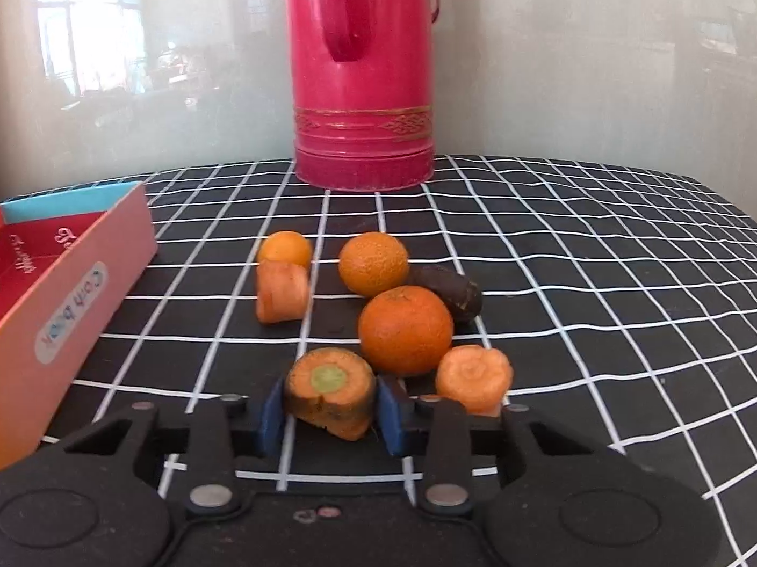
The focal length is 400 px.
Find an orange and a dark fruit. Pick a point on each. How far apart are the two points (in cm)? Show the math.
Orange: pixel (404, 328), depth ≈ 15.7 cm
Dark fruit: pixel (461, 293), depth ≈ 18.0 cm
Gap in the image plane ≈ 3.4 cm
Depth gap = 18.0 − 15.7 = 2.3 cm
Straight-line distance = √(gap in the image plane² + depth gap²) = √(3.4² + 2.3²) = 4.1 cm
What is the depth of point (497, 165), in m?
0.42
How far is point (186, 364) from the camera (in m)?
0.18
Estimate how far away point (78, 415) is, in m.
0.15
